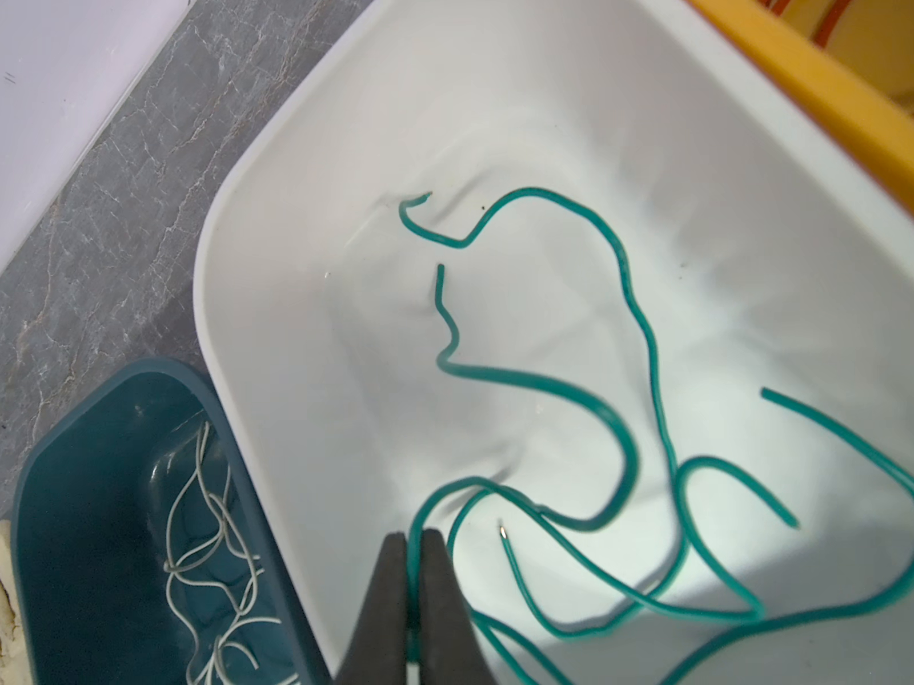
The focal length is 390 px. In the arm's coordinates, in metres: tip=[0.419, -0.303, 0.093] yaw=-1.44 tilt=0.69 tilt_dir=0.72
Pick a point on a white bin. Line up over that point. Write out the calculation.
White bin: pixel (601, 101)
Spot straight below the gripper: (473, 483)
Error right in the image ≈ 0.050 m
Error up in the image ≈ 0.121 m
Image right, in the arm's axes = (cos(yaw), sin(yaw)) = (cos(-1.44), sin(-1.44)) = (0.130, -0.991)
Image up, in the arm's axes = (-sin(yaw), cos(yaw)) = (0.991, 0.130)
Move = error right · image right + error up · image up = 0.050 · (0.130, -0.991) + 0.121 · (0.991, 0.130) = (0.126, -0.034) m
Goal = tip + move = (0.419, -0.303) + (0.126, -0.034) = (0.545, -0.337) m
Distance to move = √(0.126² + (-0.034)²) = 0.131 m
Lined up before the move (within 0.02 m)? 0.131 ≥ 0.02, so no
